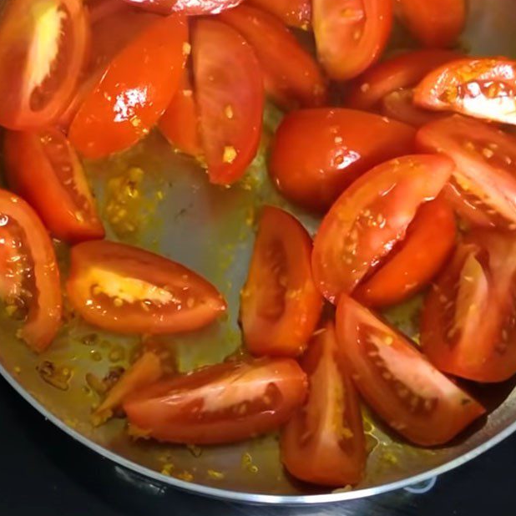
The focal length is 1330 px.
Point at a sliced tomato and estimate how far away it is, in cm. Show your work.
Pixel: (219, 402)
Opposite edges: (129, 419), (306, 386)
Span in the image = √((306 − 129)² + (419 − 386)²) = 180 px
True span ≈ 6.1 cm
Distance from the camera = focal length × true span / span in the image = 1330 × 6.1 / 180 = 45.1 cm
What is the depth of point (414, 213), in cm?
47.8
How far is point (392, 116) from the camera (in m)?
0.508
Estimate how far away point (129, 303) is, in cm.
47.4
